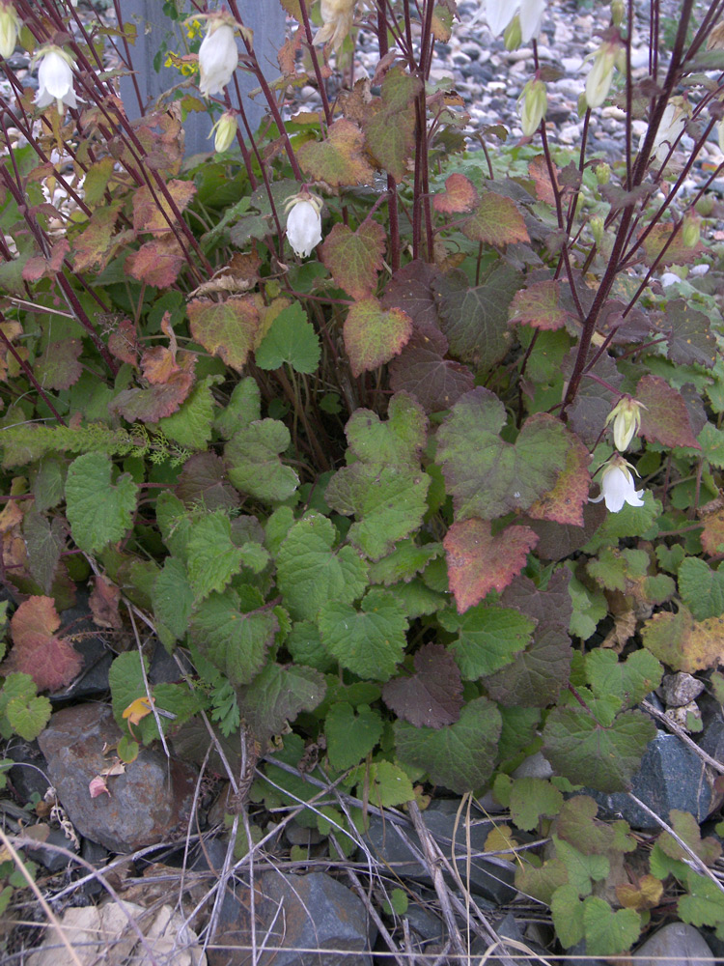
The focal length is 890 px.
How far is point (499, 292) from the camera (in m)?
0.678
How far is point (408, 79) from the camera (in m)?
0.574
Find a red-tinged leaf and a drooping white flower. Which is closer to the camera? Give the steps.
Red-tinged leaf: at (484, 558), depth ~ 60.0 cm
Drooping white flower: at (217, 57), depth ~ 54.0 cm
Comparison: 54.0 < 60.0
Closer: drooping white flower
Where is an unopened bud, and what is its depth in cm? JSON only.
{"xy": [600, 74], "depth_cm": 49.9}
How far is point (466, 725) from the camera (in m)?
0.632
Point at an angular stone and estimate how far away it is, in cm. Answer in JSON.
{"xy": [130, 791], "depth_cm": 65.9}
